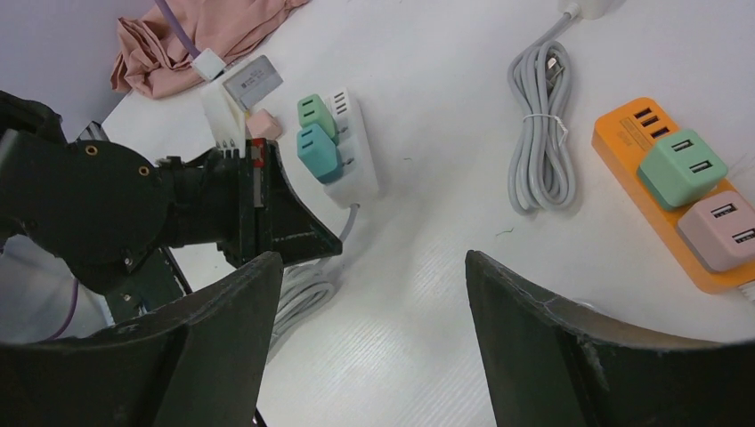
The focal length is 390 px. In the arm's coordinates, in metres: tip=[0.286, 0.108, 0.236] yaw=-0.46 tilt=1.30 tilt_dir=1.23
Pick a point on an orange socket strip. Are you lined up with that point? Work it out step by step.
Orange socket strip: pixel (630, 129)
Going straight down, the gripper lands at: (474, 322)
Error right in the image ≈ 0.146 m
Error up in the image ≈ 0.144 m
Image right, in the arm's axes = (cos(yaw), sin(yaw)) = (cos(-0.46), sin(-0.46)) = (0.896, -0.444)
Image up, in the arm's axes = (-sin(yaw), cos(yaw)) = (0.444, 0.896)
Move = error right × image right + error up × image up = 0.146 × (0.896, -0.444) + 0.144 × (0.444, 0.896) = (0.195, 0.064) m
New position = tip + move = (0.286, 0.108) + (0.195, 0.064) = (0.481, 0.172) m
Distance to move = √(0.195² + 0.064²) = 0.205 m
Lined up (within 0.02 m)? 0.205 ≥ 0.02, so no
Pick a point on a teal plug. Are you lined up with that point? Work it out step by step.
Teal plug: pixel (683, 169)
Going straight down, the gripper lands at: (474, 322)
Error right in the image ≈ 0.155 m
Error up in the image ≈ 0.080 m
Image right, in the arm's axes = (cos(yaw), sin(yaw)) = (cos(-0.46), sin(-0.46)) = (0.896, -0.444)
Image up, in the arm's axes = (-sin(yaw), cos(yaw)) = (0.444, 0.896)
Move = error right × image right + error up × image up = 0.155 × (0.896, -0.444) + 0.080 × (0.444, 0.896) = (0.174, 0.003) m
New position = tip + move = (0.286, 0.108) + (0.174, 0.003) = (0.460, 0.111) m
Distance to move = √(0.174² + 0.003²) = 0.174 m
Lined up (within 0.02 m)? 0.174 ≥ 0.02, so no
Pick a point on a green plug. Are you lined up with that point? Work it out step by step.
Green plug: pixel (312, 110)
Going straight down, the gripper lands at: (474, 322)
Error right in the image ≈ -0.126 m
Error up in the image ≈ 0.203 m
Image right, in the arm's axes = (cos(yaw), sin(yaw)) = (cos(-0.46), sin(-0.46)) = (0.896, -0.444)
Image up, in the arm's axes = (-sin(yaw), cos(yaw)) = (0.444, 0.896)
Move = error right × image right + error up × image up = -0.126 × (0.896, -0.444) + 0.203 × (0.444, 0.896) = (-0.023, 0.238) m
New position = tip + move = (0.286, 0.108) + (-0.023, 0.238) = (0.263, 0.346) m
Distance to move = √((-0.023)² + 0.238²) = 0.239 m
Lined up (within 0.02 m)? 0.239 ≥ 0.02, so no
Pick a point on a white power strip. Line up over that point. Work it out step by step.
White power strip: pixel (354, 189)
Going straight down, the gripper lands at: (474, 322)
Error right in the image ≈ -0.097 m
Error up in the image ≈ 0.128 m
Image right, in the arm's axes = (cos(yaw), sin(yaw)) = (cos(-0.46), sin(-0.46)) = (0.896, -0.444)
Image up, in the arm's axes = (-sin(yaw), cos(yaw)) = (0.444, 0.896)
Move = error right × image right + error up × image up = -0.097 × (0.896, -0.444) + 0.128 × (0.444, 0.896) = (-0.030, 0.158) m
New position = tip + move = (0.286, 0.108) + (-0.030, 0.158) = (0.256, 0.266) m
Distance to move = √((-0.030)² + 0.158²) = 0.161 m
Lined up already (within 0.02 m)? 0.161 ≥ 0.02, so no
